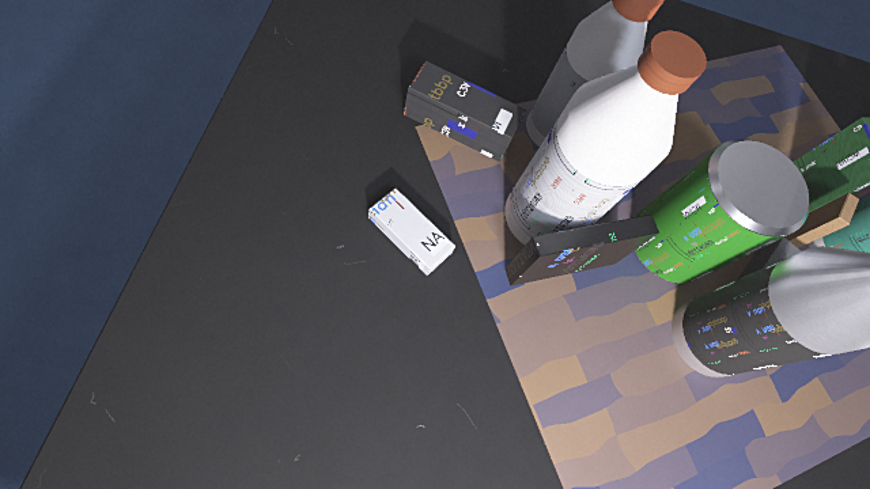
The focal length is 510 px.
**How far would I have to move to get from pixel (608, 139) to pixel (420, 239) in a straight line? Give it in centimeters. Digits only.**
15.8

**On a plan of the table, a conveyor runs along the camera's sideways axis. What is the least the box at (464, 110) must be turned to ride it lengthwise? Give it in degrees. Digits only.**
25

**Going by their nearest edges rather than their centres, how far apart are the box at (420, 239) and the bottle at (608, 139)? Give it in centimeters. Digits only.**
5.5

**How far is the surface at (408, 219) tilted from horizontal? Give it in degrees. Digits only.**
0

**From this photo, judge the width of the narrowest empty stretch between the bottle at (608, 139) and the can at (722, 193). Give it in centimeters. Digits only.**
4.3

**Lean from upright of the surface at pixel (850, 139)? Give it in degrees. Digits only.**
0

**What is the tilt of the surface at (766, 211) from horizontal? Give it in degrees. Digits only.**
0

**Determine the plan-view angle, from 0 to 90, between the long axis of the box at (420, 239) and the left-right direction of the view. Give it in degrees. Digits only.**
44

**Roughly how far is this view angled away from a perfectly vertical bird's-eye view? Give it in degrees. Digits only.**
24

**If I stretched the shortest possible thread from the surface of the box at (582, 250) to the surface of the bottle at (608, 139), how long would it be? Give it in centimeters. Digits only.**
0.6

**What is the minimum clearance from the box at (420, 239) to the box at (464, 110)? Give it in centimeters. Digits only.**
7.5

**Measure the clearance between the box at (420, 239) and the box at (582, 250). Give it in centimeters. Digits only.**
4.4

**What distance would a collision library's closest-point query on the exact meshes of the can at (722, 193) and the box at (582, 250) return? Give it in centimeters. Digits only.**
2.0

